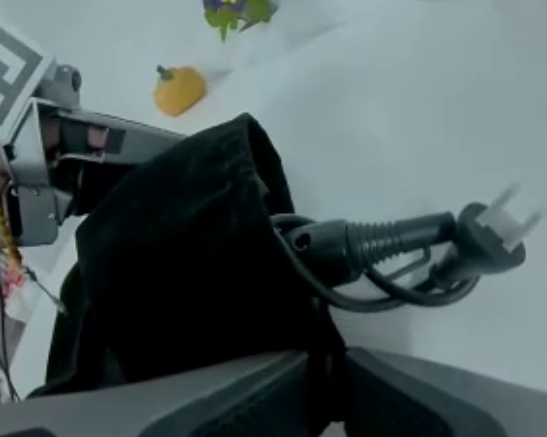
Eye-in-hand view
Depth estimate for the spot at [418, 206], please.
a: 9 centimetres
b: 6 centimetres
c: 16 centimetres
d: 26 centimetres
c
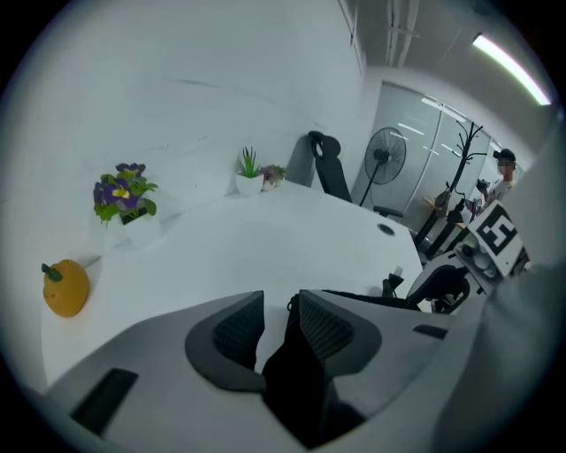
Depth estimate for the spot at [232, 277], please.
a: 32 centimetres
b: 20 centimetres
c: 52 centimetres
b
